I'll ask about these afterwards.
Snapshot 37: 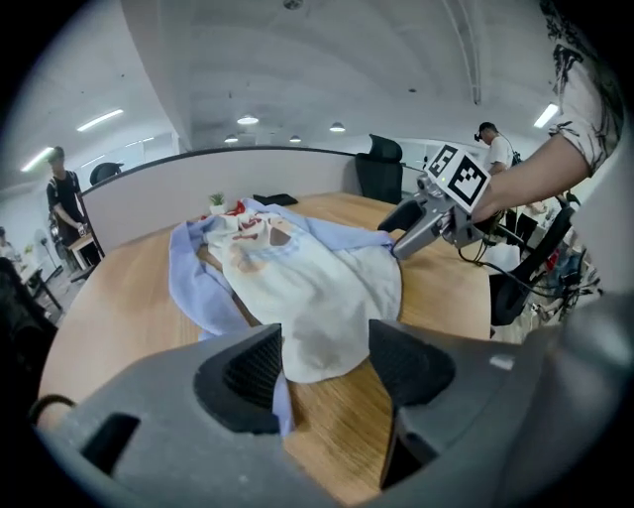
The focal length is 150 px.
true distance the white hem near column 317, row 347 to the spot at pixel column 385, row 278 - 14.0 cm
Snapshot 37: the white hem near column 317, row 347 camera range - 11.9 cm
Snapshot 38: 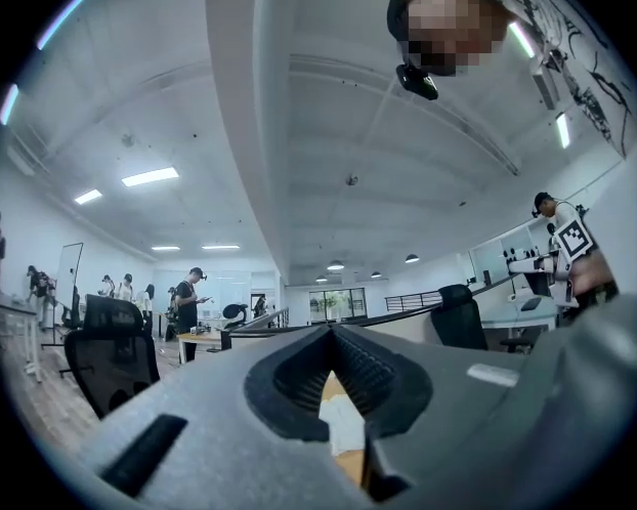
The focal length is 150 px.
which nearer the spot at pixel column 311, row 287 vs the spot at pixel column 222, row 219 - the spot at pixel column 222, row 219
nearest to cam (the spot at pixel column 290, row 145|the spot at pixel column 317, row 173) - the spot at pixel column 290, row 145
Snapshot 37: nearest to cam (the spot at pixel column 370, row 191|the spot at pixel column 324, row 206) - the spot at pixel column 324, row 206
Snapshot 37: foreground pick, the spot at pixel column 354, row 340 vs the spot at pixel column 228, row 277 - the spot at pixel column 354, row 340
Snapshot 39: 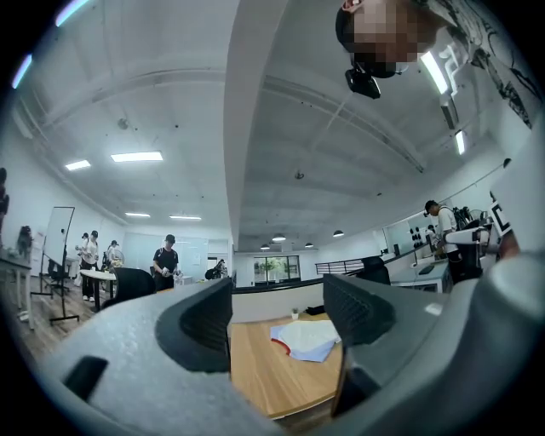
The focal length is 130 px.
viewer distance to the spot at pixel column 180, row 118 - 173.8 cm
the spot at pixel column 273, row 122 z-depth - 210.2 cm
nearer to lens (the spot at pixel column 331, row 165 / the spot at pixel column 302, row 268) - the spot at pixel column 331, row 165
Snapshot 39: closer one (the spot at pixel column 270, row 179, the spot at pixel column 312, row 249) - the spot at pixel column 270, row 179
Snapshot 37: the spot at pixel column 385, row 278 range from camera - 20.9 cm
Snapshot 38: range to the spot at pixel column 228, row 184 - 299.8 cm
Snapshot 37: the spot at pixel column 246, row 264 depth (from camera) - 21.7 cm
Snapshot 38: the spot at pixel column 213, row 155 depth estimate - 221.7 cm
